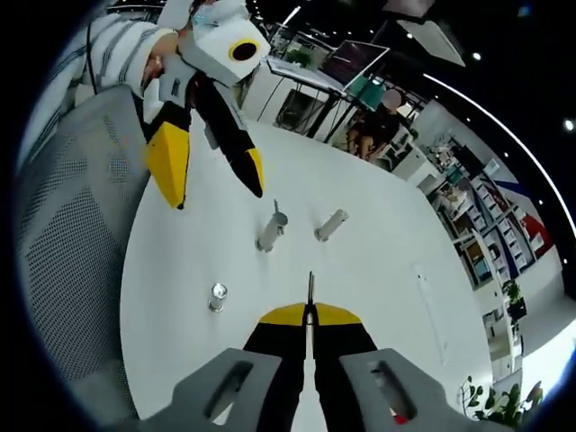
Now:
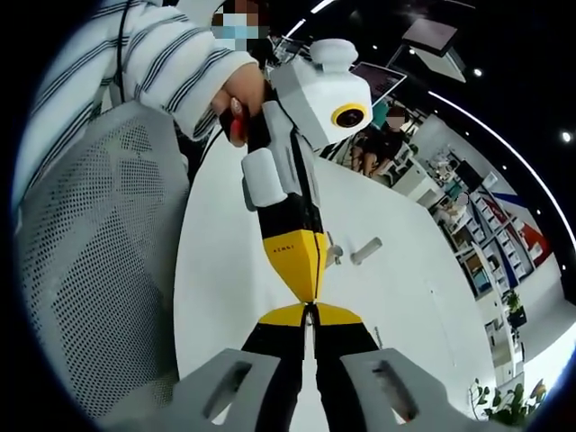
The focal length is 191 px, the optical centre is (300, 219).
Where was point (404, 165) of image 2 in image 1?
[403, 149]
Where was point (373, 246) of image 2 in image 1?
[337, 219]
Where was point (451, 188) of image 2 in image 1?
[451, 174]
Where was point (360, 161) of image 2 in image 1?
[356, 144]
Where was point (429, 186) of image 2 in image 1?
[429, 171]
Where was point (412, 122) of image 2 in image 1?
[413, 108]
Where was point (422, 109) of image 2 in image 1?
[420, 93]
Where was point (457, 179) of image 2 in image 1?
[458, 165]
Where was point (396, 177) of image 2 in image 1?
[395, 162]
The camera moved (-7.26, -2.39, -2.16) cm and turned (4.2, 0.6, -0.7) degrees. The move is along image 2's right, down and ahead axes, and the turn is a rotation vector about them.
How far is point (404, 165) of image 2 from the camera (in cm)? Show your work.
In image 1: (403, 149)
Lens distortion: too large to triangulate
Depth: about 317.1 cm
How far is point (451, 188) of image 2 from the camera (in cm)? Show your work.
In image 1: (451, 174)
Lens distortion: too large to triangulate
Depth: about 296.6 cm
